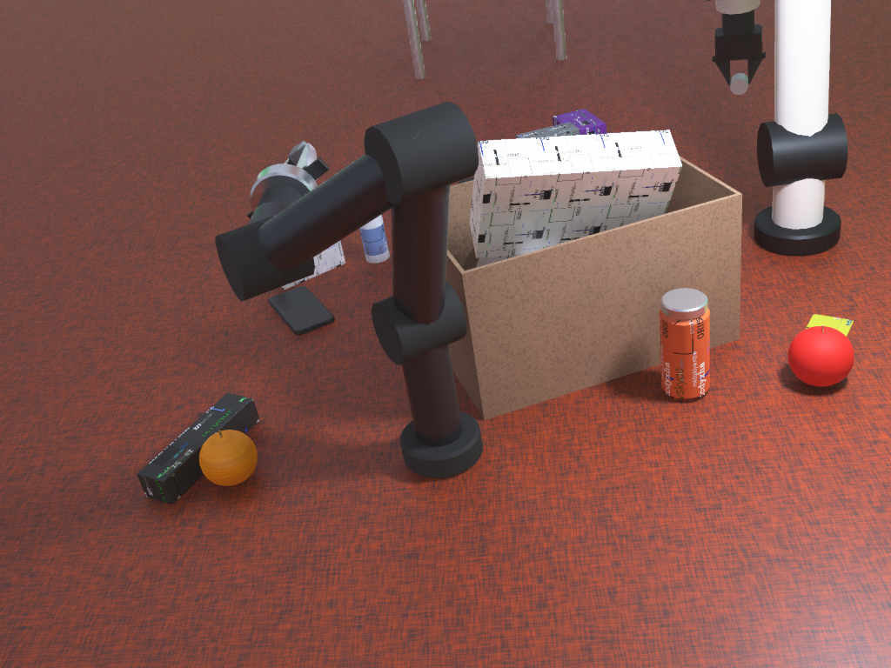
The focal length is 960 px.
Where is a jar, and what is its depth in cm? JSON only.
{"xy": [685, 344], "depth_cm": 118.3}
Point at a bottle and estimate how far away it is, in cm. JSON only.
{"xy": [375, 241], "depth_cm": 167.1}
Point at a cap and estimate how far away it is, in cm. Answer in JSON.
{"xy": [739, 83], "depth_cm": 181.5}
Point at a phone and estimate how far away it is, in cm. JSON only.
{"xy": [301, 310], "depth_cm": 156.7}
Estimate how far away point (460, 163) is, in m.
0.913
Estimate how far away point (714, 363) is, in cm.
129.5
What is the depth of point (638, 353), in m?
1.290
